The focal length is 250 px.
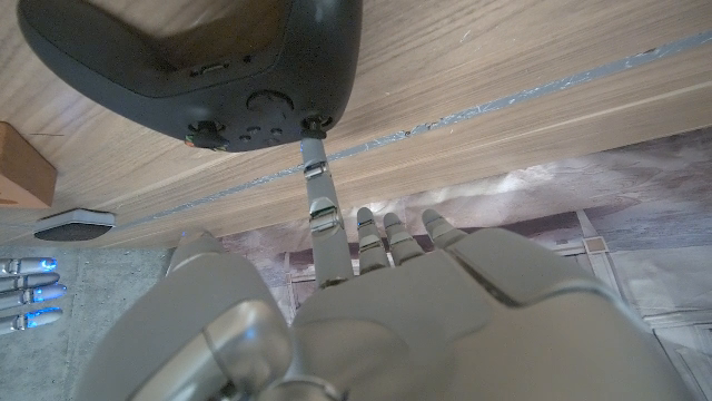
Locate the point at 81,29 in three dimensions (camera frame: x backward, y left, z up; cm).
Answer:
(-10.9, 11.7, 7.1)

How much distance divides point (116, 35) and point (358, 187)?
355 mm

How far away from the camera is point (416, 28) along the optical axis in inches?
6.07

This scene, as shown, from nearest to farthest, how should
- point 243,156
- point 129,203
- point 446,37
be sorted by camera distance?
point 446,37 → point 243,156 → point 129,203

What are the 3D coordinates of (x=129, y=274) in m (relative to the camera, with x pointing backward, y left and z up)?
(-0.761, 0.676, -0.192)

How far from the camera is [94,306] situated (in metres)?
0.68

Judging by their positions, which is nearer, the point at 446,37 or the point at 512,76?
the point at 446,37

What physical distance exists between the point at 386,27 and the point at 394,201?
1.374 ft

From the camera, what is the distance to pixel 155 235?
613 millimetres

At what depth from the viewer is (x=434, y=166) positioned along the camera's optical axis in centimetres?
39.0

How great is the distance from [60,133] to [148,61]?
5.91 inches

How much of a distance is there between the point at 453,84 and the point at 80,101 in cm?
28.3

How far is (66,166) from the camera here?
0.26 metres

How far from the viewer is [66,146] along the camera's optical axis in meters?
0.23

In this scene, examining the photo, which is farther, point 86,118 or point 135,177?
point 135,177

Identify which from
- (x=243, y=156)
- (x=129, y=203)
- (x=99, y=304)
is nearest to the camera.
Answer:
(x=243, y=156)

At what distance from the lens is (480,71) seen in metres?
0.20

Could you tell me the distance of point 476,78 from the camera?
0.674 feet

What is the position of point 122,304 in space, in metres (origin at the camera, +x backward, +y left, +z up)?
(-0.734, 0.671, -0.266)

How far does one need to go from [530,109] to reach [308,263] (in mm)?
471

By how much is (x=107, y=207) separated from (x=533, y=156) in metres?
0.68

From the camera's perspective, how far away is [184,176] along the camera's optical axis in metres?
0.32
